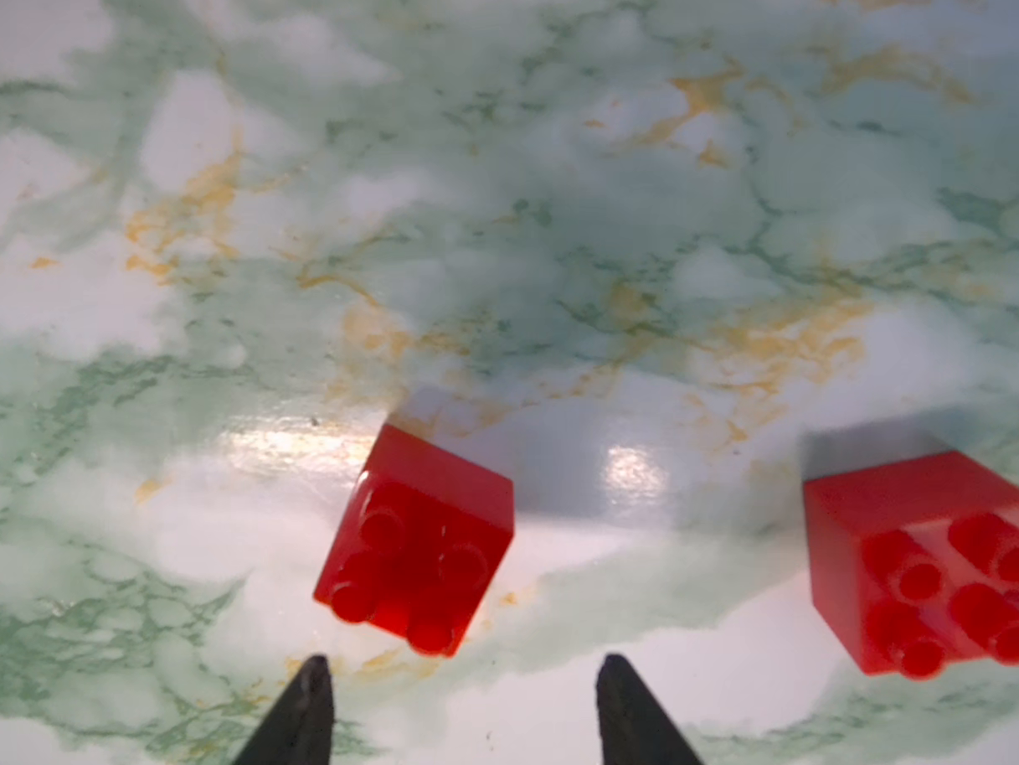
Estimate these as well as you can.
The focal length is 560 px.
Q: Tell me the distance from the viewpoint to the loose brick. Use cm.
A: 10.6
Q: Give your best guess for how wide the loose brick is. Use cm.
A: 3.0
